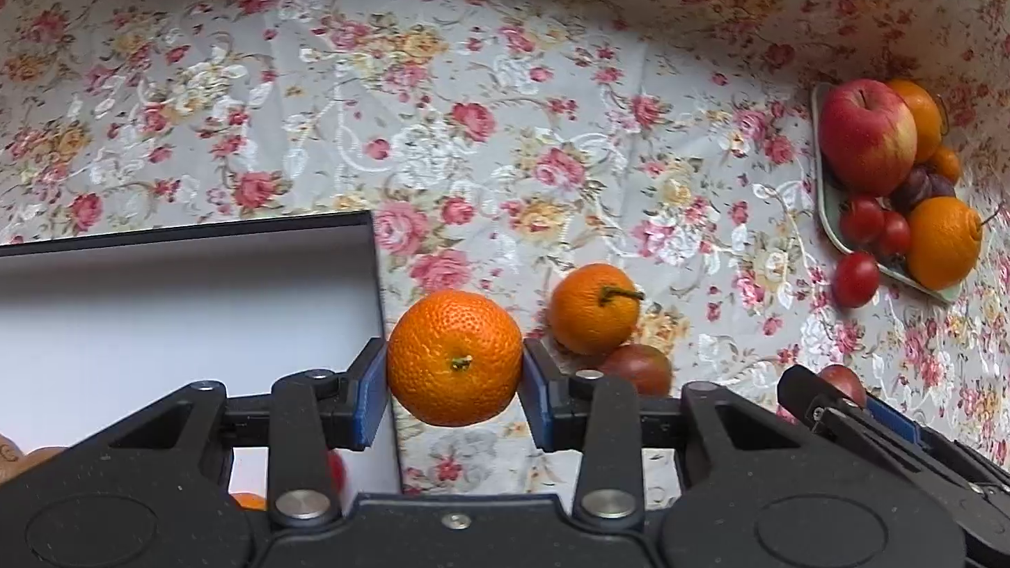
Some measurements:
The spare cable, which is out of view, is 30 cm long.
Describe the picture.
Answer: A robot gripper holds an orange citrus fruit above a floral cloth, with a dark-rimmed white box on the left and more fruit to the right.
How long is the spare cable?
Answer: 30 cm
Is the stemmed mandarin at [594, 308] small enough across to fit a 6.2 centimetres opening? (yes/no)
Answer: yes
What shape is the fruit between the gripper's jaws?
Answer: Round, slightly flattened
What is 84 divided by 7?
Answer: 12
